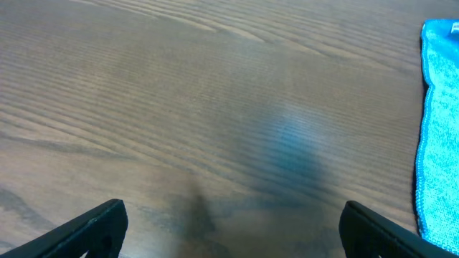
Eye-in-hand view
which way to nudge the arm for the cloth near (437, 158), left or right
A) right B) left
A
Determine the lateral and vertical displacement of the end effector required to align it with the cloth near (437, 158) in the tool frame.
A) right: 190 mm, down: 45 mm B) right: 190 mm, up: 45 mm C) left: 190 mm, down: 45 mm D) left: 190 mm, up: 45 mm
A
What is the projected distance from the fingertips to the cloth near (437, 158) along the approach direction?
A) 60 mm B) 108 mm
B
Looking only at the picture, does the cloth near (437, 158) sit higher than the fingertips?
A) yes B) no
A
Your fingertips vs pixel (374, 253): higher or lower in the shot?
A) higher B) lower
A
